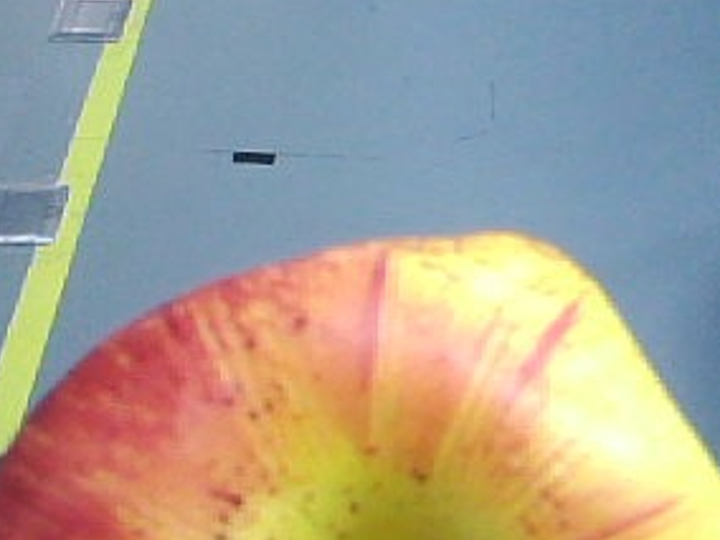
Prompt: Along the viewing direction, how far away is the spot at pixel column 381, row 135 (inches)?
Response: 71.4 in

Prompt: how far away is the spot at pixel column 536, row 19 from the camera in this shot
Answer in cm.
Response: 196.2 cm

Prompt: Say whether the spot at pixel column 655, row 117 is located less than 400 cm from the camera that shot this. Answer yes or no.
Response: yes

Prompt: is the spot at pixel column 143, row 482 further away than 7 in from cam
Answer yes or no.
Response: no

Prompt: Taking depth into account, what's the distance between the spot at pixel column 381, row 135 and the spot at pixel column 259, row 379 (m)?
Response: 1.720 m

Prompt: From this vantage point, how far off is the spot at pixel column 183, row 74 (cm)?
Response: 192.9 cm

